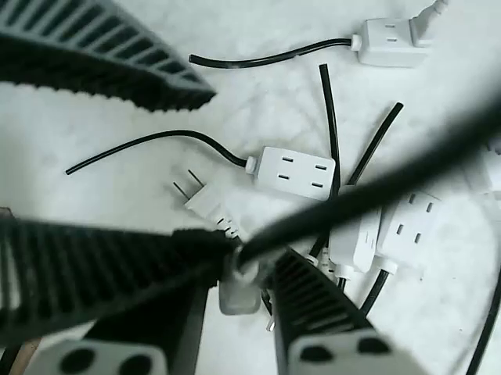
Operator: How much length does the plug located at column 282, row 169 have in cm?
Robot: 5.8 cm
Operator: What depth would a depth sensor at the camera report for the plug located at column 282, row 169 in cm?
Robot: 23.0 cm
